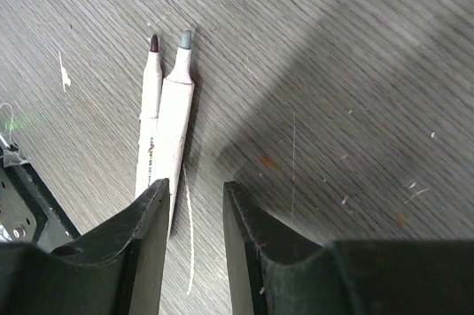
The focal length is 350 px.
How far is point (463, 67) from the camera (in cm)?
9.0
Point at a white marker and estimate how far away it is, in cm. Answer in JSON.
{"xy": [176, 96], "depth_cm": 14.2}
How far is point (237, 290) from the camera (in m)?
0.092
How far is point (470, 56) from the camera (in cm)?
8.8
